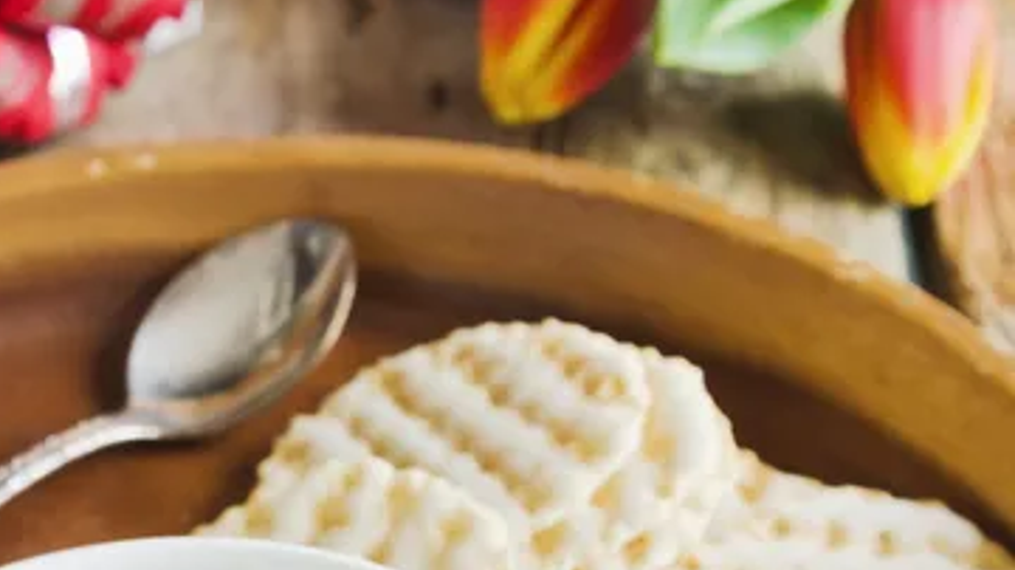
distance from camera to the red tulip located at 920,77 ... 62 centimeters
line length point 537,371 to the spoon bowl located at 243,328 ... 6 centimeters
the spoon bowl located at 243,328 distance from lens ... 55 centimeters
camera range to point 15,108 ... 61 centimeters
